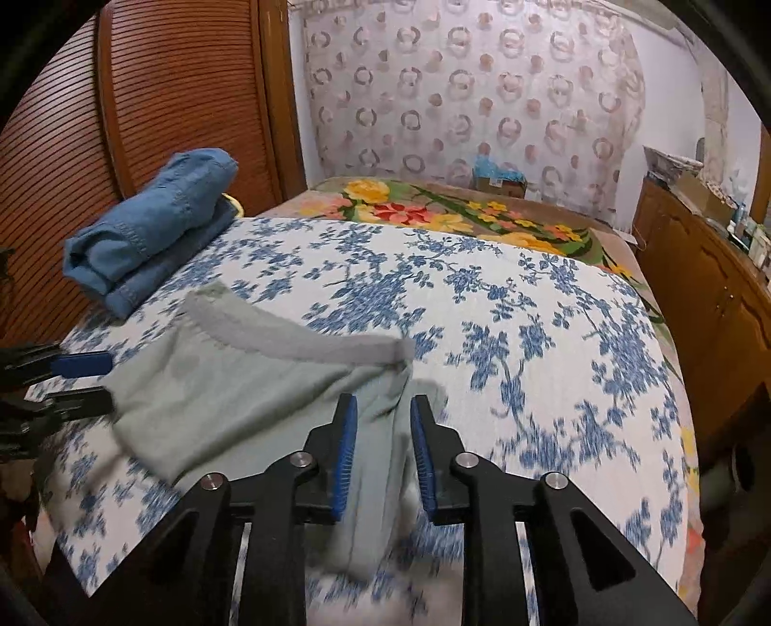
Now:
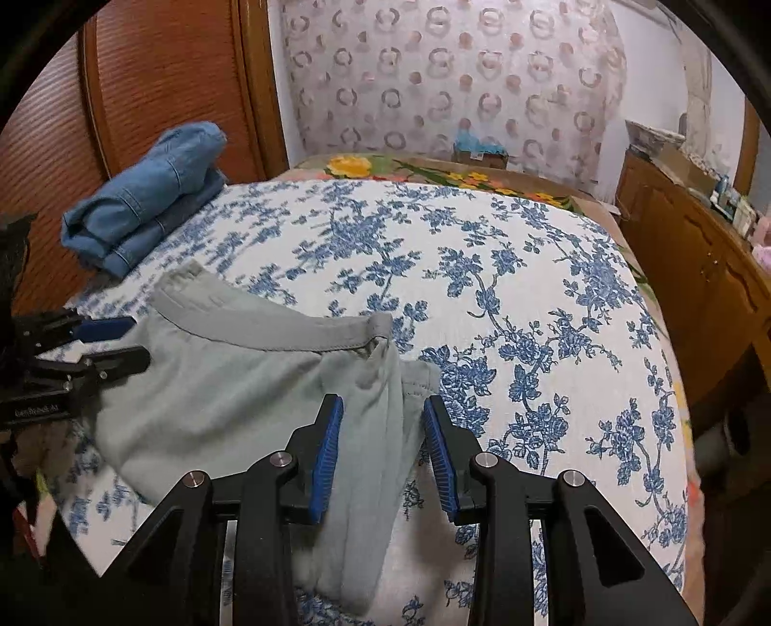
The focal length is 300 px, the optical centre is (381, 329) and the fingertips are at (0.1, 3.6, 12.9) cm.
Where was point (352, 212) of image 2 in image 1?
[369, 268]
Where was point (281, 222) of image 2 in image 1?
[293, 273]
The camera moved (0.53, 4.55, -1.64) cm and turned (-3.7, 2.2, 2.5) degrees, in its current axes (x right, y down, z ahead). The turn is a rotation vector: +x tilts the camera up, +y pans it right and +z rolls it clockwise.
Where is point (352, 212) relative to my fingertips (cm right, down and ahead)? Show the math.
Match in image 1: (369, 268)
Lens distortion: too large to triangulate
Estimated depth ≈ 29.1 cm
Right of the camera ≈ -3.0 cm
Down from the camera ≈ -12.0 cm
From the fingertips = (right, down, depth) − fingertips = (-3.0, -12.0, 29.1) − (0.1, 3.6, 12.9) = (-3.1, -15.6, 16.2) cm
Would the fingertips close on that exact spot? no
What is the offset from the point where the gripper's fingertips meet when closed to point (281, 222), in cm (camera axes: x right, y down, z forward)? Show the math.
Match in image 1: (293, 273)
Lens distortion: too large to triangulate
Estimated depth ≈ 29.0 cm
Right of the camera ≈ -10.6 cm
Down from the camera ≈ -11.3 cm
From the fingertips = (right, down, depth) − fingertips = (-10.6, -11.3, 29.0) − (0.1, 3.6, 12.9) = (-10.7, -14.9, 16.1) cm
Would the fingertips close on that exact spot? no
